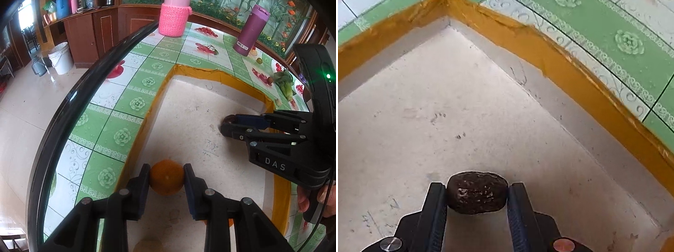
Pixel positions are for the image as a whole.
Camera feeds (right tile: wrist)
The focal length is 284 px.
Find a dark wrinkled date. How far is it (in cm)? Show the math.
Pixel: (477, 193)
Endpoints: (477, 171), (477, 214)
Apparent size = 214 − 171 = 43 px
Physical size ≈ 1.8 cm
Depth = focal length × physical size / apparent size = 284 × 1.8 / 43 = 11.9 cm
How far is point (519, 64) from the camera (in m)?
0.146
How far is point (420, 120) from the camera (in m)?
0.153
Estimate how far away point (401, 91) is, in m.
0.160
